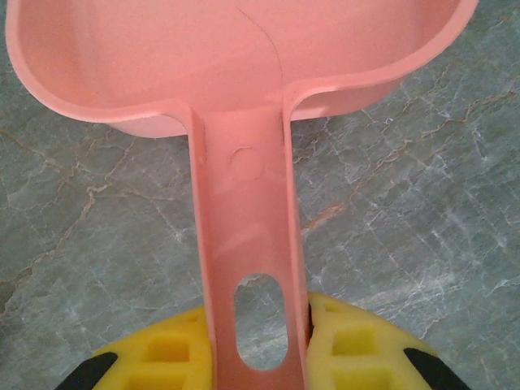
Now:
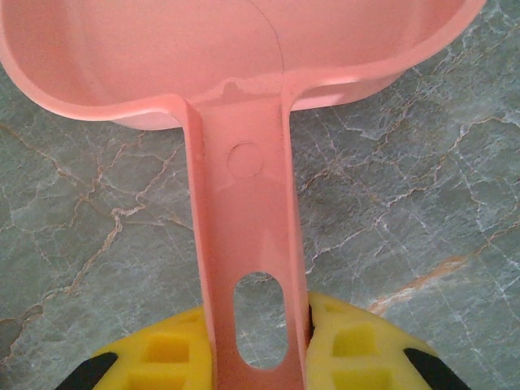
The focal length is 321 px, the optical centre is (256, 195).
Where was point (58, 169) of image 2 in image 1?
[46, 160]
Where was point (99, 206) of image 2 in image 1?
[77, 186]
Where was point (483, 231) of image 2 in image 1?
[350, 184]
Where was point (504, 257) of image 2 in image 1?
[367, 201]
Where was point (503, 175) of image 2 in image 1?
[358, 144]
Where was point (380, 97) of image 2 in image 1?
hidden
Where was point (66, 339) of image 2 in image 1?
[51, 293]
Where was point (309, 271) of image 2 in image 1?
hidden
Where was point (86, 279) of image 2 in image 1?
[67, 243]
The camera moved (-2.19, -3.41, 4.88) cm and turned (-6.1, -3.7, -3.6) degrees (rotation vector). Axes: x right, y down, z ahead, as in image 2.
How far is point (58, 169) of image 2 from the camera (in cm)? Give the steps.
In image 1: (46, 160)
Lens distortion: small
Without the rotation = (46, 160) rotated by (6.1, 3.7, 3.6) degrees = (74, 115)
Shift in y = 115 − 169 = -54 px
Pixels from centre = 115 − 195 = -80 px
Depth = (focal length × move down − pixels from centre × move ahead) / shift = (321 × (-3.41) − (-80) × 4.88) / (-54) = (-1094.61 − (-390.4)) / (-54) = -704.21 / (-54) = 13.0 cm
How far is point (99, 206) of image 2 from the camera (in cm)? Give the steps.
In image 1: (77, 186)
Lens distortion: small
Without the rotation = (77, 186) rotated by (6.1, 3.7, 3.6) degrees = (104, 142)
Shift in y = 142 − 206 = -64 px
Pixels from centre = 142 − 195 = -53 px
Depth = (focal length × move down − pixels from centre × move ahead) / shift = (321 × (-3.41) − (-53) × 4.88) / (-64) = (-1094.61 − (-258.64)) / (-64) = -835.97 / (-64) = 13.1 cm
